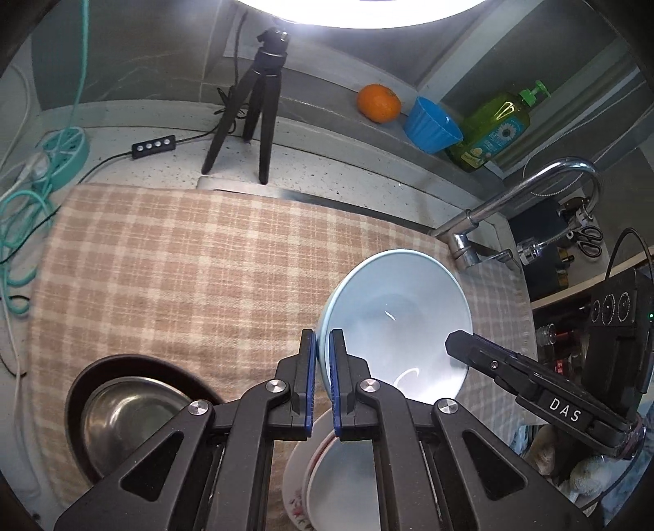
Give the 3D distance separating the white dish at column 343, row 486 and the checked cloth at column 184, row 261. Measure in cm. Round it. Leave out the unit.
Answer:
29
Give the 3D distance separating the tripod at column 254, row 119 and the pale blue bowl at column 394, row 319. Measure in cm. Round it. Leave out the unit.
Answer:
31
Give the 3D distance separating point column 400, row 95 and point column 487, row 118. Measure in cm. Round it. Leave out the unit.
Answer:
18
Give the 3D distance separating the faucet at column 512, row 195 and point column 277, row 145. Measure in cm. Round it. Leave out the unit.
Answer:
37
